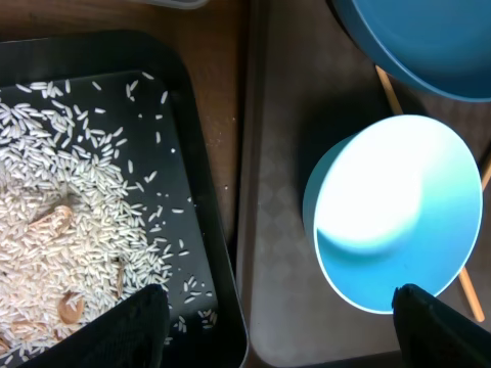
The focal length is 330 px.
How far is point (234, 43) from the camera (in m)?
0.197
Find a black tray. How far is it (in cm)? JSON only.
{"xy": [105, 56], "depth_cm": 16.3}
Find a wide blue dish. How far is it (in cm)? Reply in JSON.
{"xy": [469, 49], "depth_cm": 24.2}
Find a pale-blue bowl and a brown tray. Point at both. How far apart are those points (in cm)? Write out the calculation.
Pale-blue bowl: at (392, 203), depth ≈ 23.8 cm
Brown tray: at (314, 92), depth ≈ 21.6 cm
Difference across the image ≈ 9.4 cm
Depth difference = 23.8 - 21.6 = 2.2 cm
Distance = √(difference across the image² + depth difference²) = √(9.4² + 2.2²) = 9.7 cm
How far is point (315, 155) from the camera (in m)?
0.222
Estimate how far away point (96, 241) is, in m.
0.183
